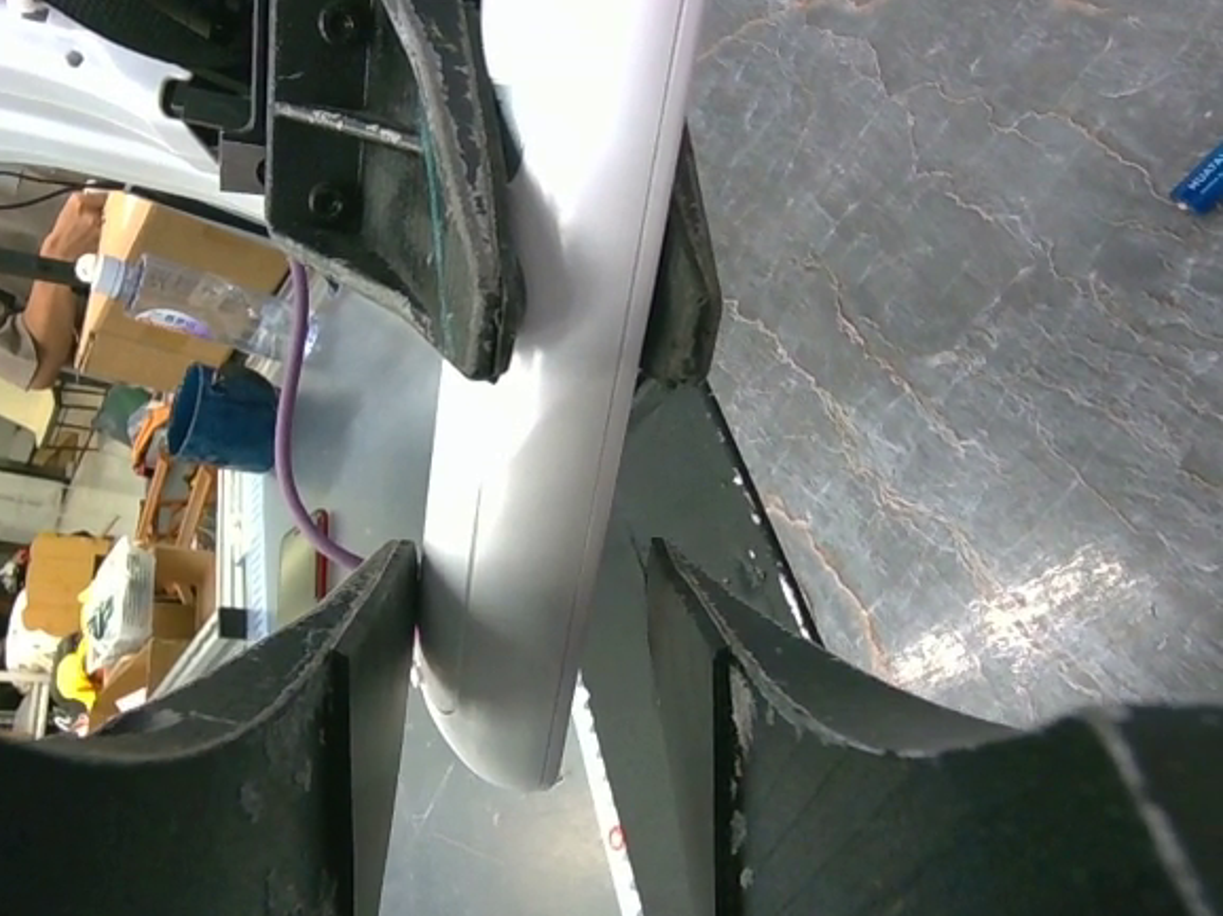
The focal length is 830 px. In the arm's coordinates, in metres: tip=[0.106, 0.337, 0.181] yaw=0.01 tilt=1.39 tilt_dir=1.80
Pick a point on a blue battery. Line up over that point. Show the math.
Blue battery: at (1196, 193)
Where the gripper would land: (969, 651)
Offset right in the picture ~ 0.091 m
Offset up in the picture ~ 0.108 m
Picture right, in the arm's axes = (cos(yaw), sin(yaw)) = (cos(0.01), sin(0.01)) = (1.000, 0.010)
Picture up, in the arm's axes = (-sin(yaw), cos(yaw)) = (-0.010, 1.000)
Move = offset right * picture right + offset up * picture up = 0.091 * (1.000, 0.010) + 0.108 * (-0.010, 1.000) = (0.090, 0.109) m
New position = tip + move = (0.106, 0.337) + (0.090, 0.109) = (0.196, 0.446) m
Length of the move = sqrt(0.090**2 + 0.109**2) = 0.141 m
Already lined up (within 0.02 m)? 0.141 >= 0.02, so no
